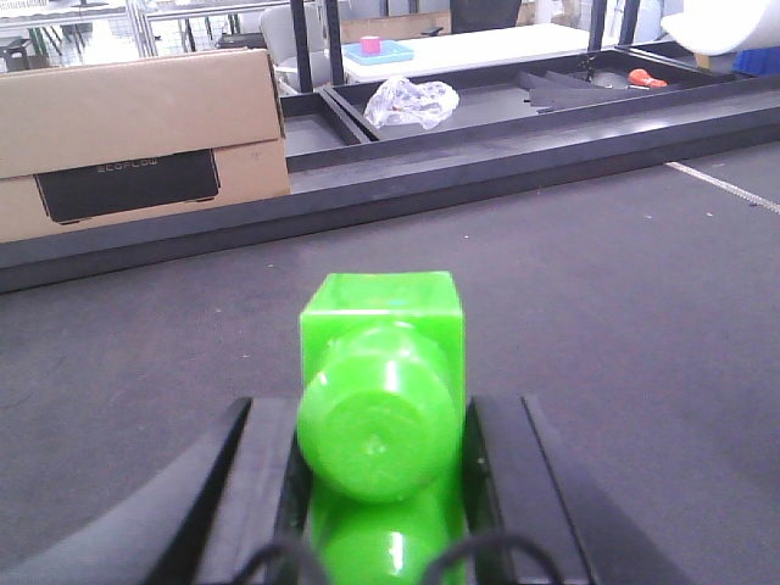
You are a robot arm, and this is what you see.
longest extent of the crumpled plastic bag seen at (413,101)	280 millimeters
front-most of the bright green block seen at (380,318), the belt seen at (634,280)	the bright green block
